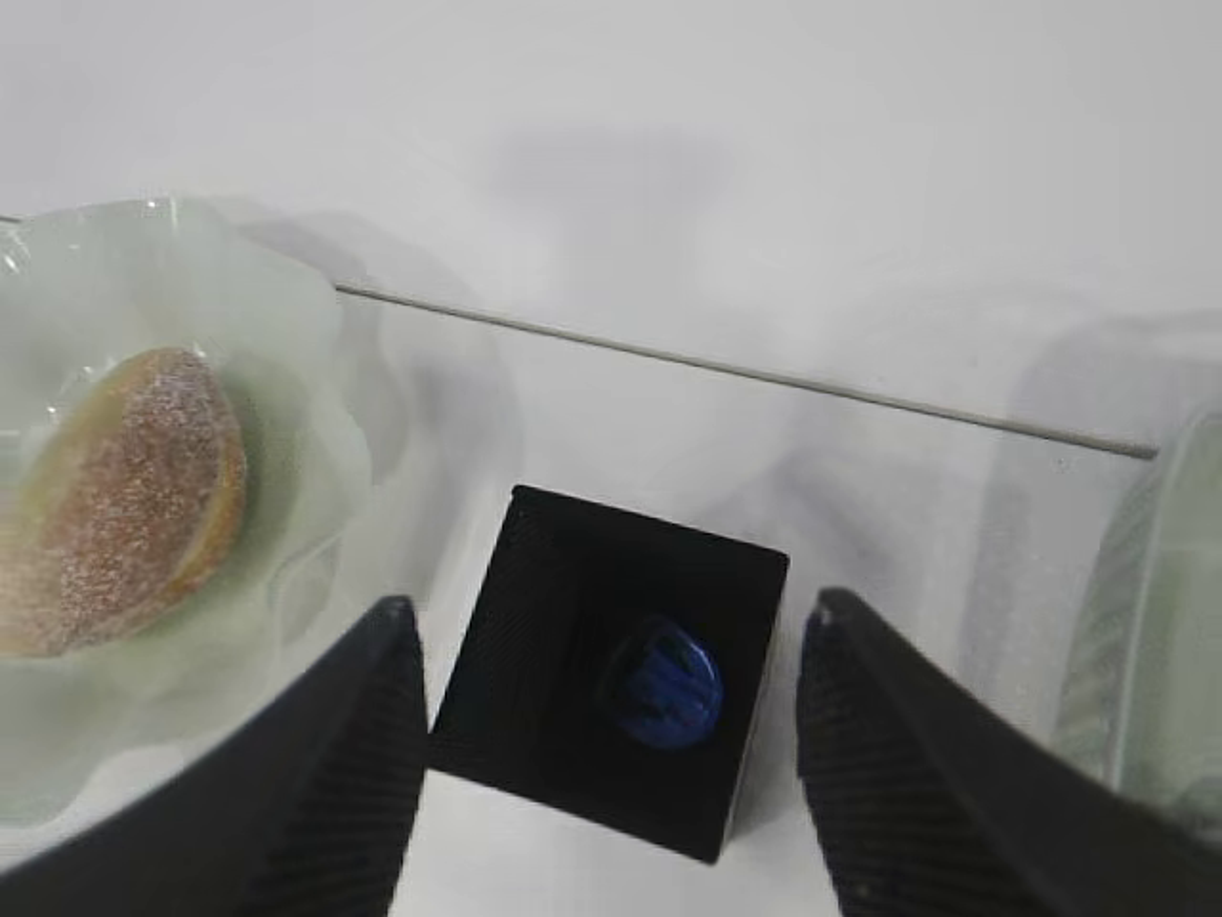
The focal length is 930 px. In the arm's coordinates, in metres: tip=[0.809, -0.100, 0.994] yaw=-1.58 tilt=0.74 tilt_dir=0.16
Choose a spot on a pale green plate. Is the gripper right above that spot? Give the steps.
Pale green plate: pixel (327, 411)
Where the gripper would land: (686, 669)
Error right in the picture ≈ -0.121 m
Error up in the picture ≈ 0.089 m
Picture right, in the arm's axes = (cos(yaw), sin(yaw)) = (cos(-1.58), sin(-1.58)) = (-0.009, -1.000)
Picture up, in the arm's axes = (-sin(yaw), cos(yaw)) = (1.000, -0.009)
Move = error right × picture right + error up × picture up = -0.121 × (-0.009, -1.000) + 0.089 × (1.000, -0.009) = (0.090, 0.120) m
Target = tip + move = (0.809, -0.100) + (0.090, 0.120) = (0.899, 0.020) m
Length of the move = √(0.090² + 0.120²) = 0.150 m
Lined up (within 0.02 m)? 0.150 ≥ 0.02, so no
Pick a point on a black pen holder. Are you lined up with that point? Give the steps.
Black pen holder: pixel (613, 667)
Where the gripper would land: (686, 669)
Error right in the picture ≈ -0.024 m
Error up in the picture ≈ 0.001 m
Picture right, in the arm's axes = (cos(yaw), sin(yaw)) = (cos(-1.58), sin(-1.58)) = (-0.009, -1.000)
Picture up, in the arm's axes = (-sin(yaw), cos(yaw)) = (1.000, -0.009)
Move = error right × picture right + error up × picture up = -0.024 × (-0.009, -1.000) + 0.001 × (1.000, -0.009) = (0.001, 0.024) m
Target = tip + move = (0.809, -0.100) + (0.001, 0.024) = (0.810, -0.076) m
Length of the move = √(0.001² + 0.024²) = 0.024 m
Lined up (within 0.02 m)? 0.024 ≥ 0.02, so no
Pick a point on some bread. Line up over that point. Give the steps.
Bread: pixel (119, 495)
Where the gripper would land: (686, 669)
Error right in the picture ≈ -0.181 m
Error up in the picture ≈ 0.057 m
Picture right, in the arm's axes = (cos(yaw), sin(yaw)) = (cos(-1.58), sin(-1.58)) = (-0.009, -1.000)
Picture up, in the arm's axes = (-sin(yaw), cos(yaw)) = (1.000, -0.009)
Move = error right × picture right + error up × picture up = -0.181 × (-0.009, -1.000) + 0.057 × (1.000, -0.009) = (0.059, 0.180) m
Target = tip + move = (0.809, -0.100) + (0.059, 0.180) = (0.868, 0.080) m
Length of the move = √(0.059² + 0.180²) = 0.189 m
Lined up already (within 0.02 m)? 0.189 ≥ 0.02, so no
